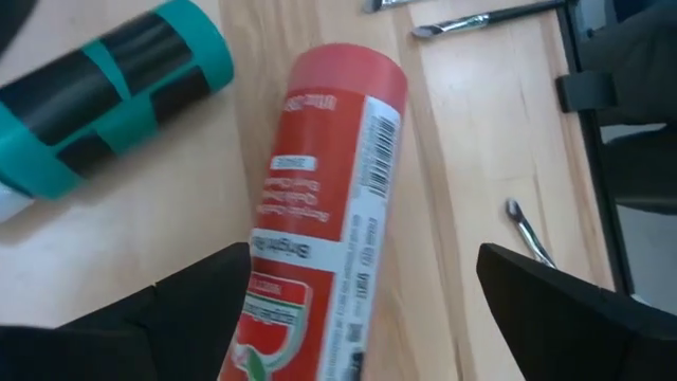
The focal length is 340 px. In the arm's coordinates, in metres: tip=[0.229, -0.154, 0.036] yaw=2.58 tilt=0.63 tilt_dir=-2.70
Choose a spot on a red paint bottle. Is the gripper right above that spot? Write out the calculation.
Red paint bottle: pixel (318, 223)
Spot straight below the gripper: (369, 253)
Gap right in the image ≈ -0.018 m
Gap up in the image ≈ 0.009 m
Image right, in the arm's axes = (cos(yaw), sin(yaw)) = (cos(2.58), sin(2.58)) = (-0.846, 0.533)
Image up, in the arm's axes = (-sin(yaw), cos(yaw)) = (-0.533, -0.846)
Move = gap right × image right + gap up × image up = -0.018 × (-0.846, 0.533) + 0.009 × (-0.533, -0.846) = (0.010, -0.017) m
Target = tip + move = (0.229, -0.154) + (0.010, -0.017) = (0.239, -0.171) m
Distance to move = √(0.010² + (-0.017)²) = 0.01972 m
Lined up (within 0.02 m)? 0.01972 < 0.02, so yes
